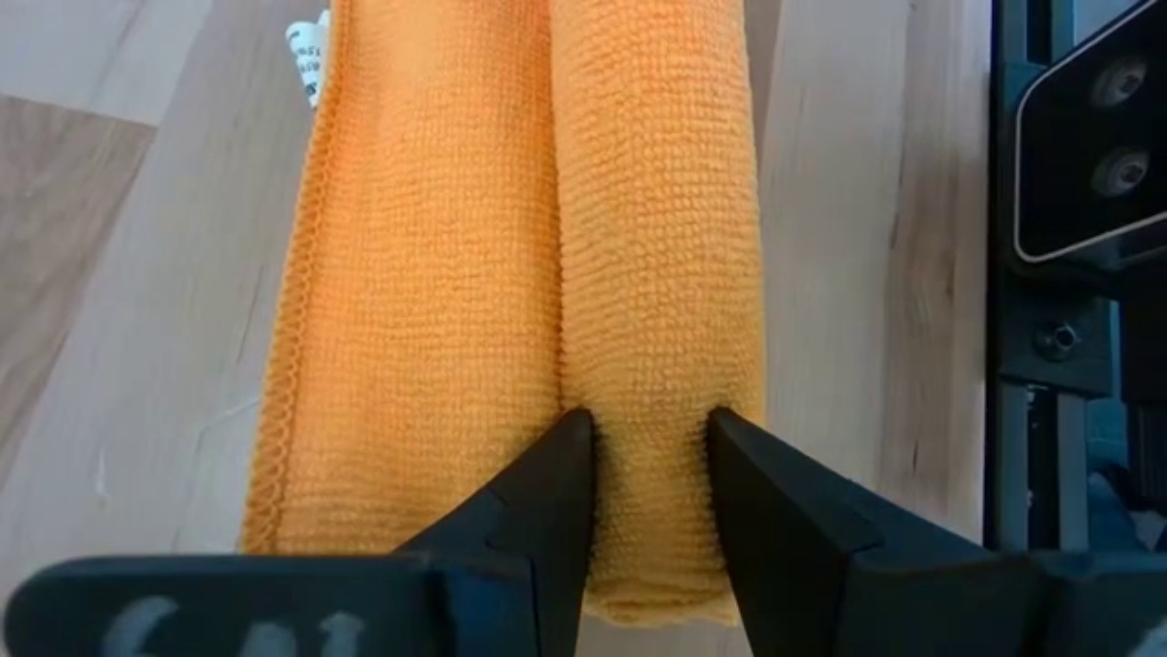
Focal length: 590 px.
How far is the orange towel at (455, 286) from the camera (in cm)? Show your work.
Actual span ≈ 8.5 cm
Edges: (284, 268), (759, 320)
Apparent span = √((759 - 284)² + (320 - 268)²) = 478 px
Distance = focal length × actual span / apparent span = 590 × 8.5 / 478 = 10.5 cm
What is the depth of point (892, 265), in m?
0.110
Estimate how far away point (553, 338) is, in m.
0.109
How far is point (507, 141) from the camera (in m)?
0.114
